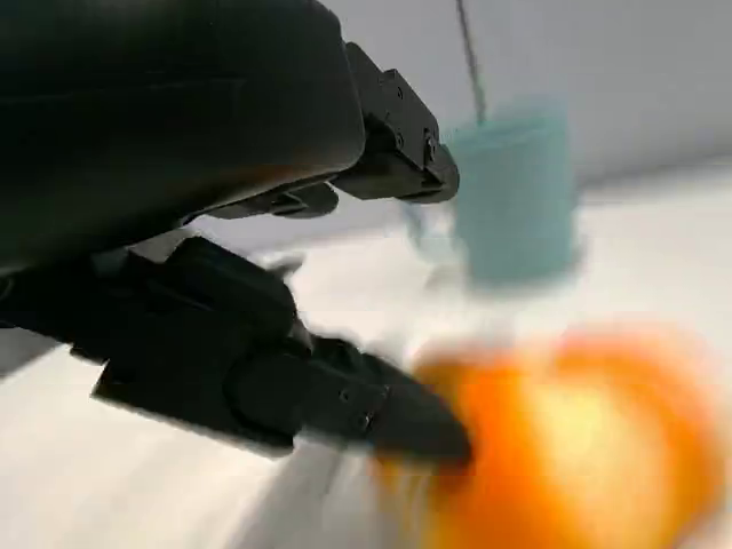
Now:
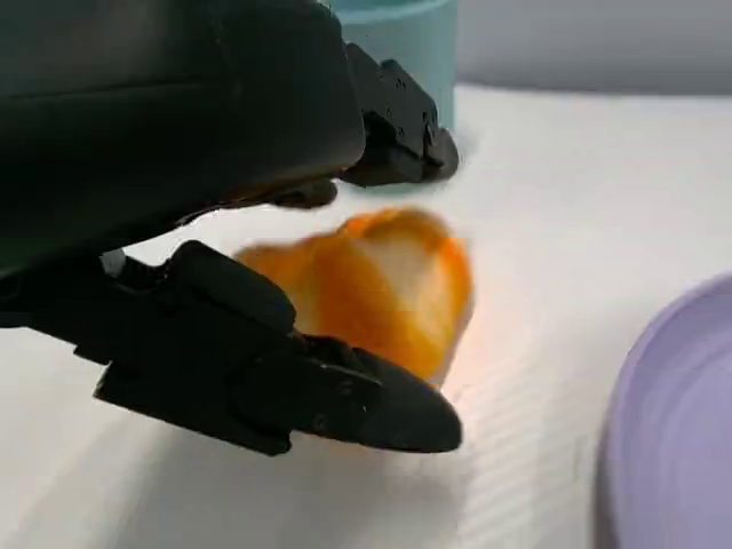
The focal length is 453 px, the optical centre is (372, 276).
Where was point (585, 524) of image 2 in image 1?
out of view
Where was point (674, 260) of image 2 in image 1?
out of view
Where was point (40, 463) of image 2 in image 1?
out of view
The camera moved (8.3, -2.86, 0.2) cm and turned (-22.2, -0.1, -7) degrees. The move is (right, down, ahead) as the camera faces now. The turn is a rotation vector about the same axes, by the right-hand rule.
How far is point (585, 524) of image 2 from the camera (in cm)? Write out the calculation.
Match in image 1: out of view, so can't triangulate
Depth ≈ 13.4 cm
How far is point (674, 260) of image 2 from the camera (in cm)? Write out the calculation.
Match in image 1: out of view, so can't triangulate
Depth ≈ 21.2 cm
